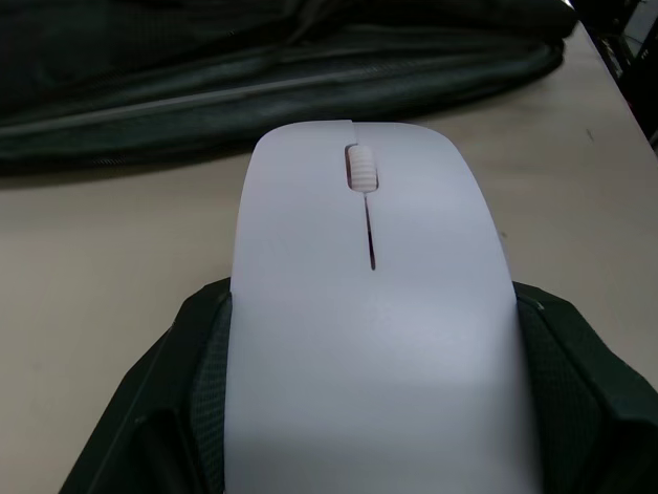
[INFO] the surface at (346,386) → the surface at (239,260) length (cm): 3.3
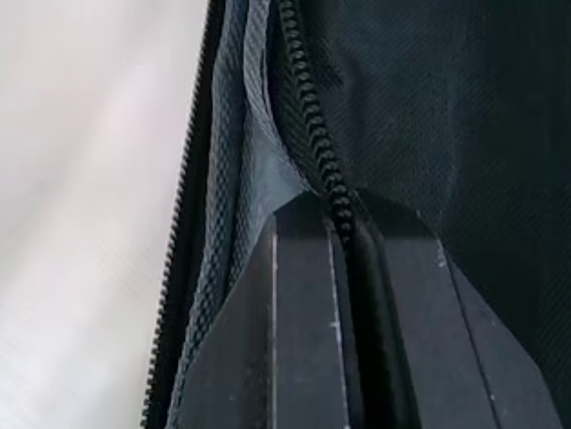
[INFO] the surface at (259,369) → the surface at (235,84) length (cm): 5.6
